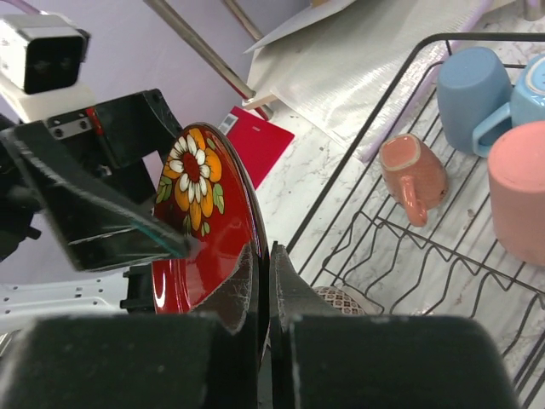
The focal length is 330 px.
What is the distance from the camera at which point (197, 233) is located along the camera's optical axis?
206 mm

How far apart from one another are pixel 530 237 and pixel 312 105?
1.252 feet

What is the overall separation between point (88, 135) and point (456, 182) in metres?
0.406

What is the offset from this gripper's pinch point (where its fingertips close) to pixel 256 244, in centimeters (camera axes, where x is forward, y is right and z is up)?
(-1.7, -0.4, 0.5)

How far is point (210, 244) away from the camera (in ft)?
0.633

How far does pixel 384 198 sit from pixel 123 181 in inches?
13.60

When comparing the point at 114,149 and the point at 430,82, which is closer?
the point at 114,149

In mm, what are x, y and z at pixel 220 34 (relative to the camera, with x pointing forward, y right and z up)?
(750, -113, 387)

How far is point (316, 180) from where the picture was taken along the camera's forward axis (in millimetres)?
561

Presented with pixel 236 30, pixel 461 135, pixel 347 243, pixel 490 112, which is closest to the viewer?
pixel 490 112

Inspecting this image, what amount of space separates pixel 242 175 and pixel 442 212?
0.352m

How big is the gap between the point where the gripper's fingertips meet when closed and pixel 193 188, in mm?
83

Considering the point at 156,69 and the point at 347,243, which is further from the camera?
the point at 156,69

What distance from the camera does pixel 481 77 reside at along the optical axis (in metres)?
0.314

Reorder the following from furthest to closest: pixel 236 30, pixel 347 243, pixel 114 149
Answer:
pixel 236 30, pixel 347 243, pixel 114 149

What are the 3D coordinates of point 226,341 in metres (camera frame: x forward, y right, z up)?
(0.041, -0.006, -0.017)

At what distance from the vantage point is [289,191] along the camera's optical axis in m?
0.587

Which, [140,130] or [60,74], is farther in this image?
[140,130]

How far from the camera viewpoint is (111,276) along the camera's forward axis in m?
0.489

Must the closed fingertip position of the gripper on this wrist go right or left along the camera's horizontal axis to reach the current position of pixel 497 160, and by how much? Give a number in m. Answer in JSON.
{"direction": "right", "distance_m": 0.174}

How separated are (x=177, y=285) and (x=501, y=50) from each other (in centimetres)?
51.8

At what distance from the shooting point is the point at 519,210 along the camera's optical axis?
0.835 feet

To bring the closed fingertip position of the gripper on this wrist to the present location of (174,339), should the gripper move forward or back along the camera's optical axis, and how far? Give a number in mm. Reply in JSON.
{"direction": "back", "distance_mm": 116}

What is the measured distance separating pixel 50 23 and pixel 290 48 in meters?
0.519

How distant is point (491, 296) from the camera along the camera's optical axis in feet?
1.130

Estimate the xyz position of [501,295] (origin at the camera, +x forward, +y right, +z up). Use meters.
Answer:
(0.340, 0.238, -0.093)

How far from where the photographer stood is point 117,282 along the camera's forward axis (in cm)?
48.3
